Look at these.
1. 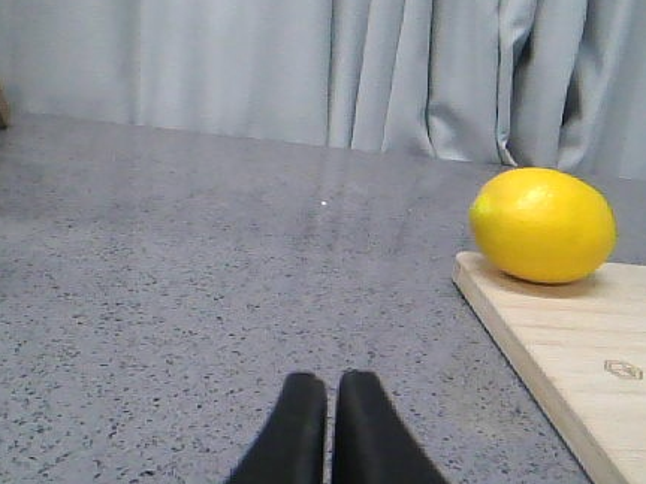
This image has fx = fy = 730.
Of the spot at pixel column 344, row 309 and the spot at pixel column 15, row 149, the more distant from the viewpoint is the spot at pixel column 15, row 149.
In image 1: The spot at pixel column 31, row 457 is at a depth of 10 inches.
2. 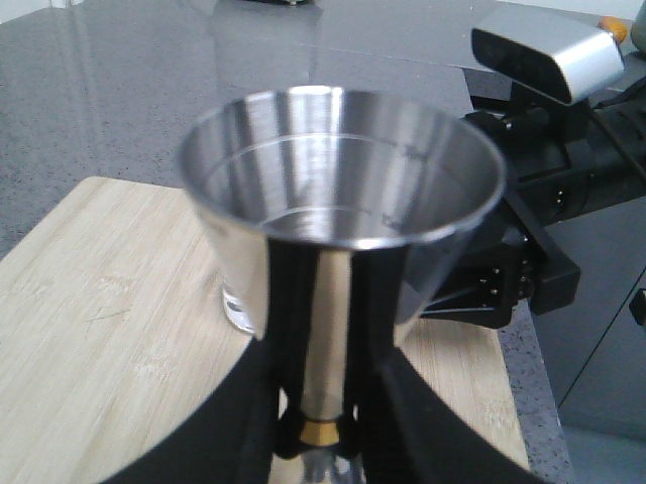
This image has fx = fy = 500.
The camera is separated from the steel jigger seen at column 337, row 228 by 4 inches.
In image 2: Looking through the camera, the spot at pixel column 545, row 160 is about 10 inches away.
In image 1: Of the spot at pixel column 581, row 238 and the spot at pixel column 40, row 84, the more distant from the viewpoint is the spot at pixel column 40, row 84.
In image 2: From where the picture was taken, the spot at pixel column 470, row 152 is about 3 inches away.
